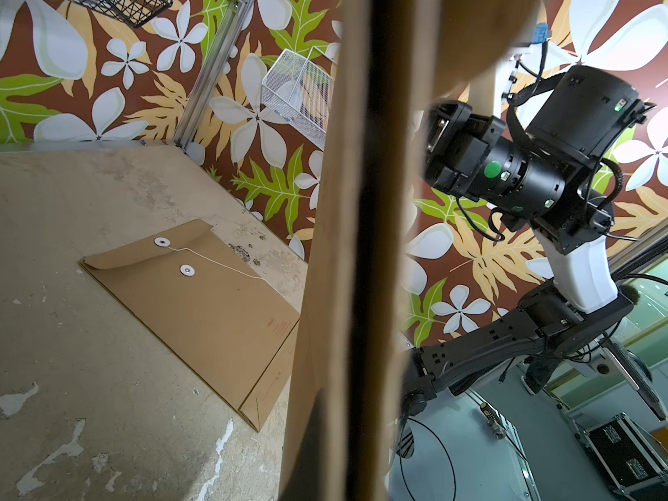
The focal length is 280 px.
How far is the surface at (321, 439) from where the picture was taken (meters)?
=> 0.072
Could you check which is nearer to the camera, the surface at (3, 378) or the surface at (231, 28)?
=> surface at (3, 378)
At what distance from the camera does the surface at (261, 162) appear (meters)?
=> 0.792
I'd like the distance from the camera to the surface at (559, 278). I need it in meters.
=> 0.375
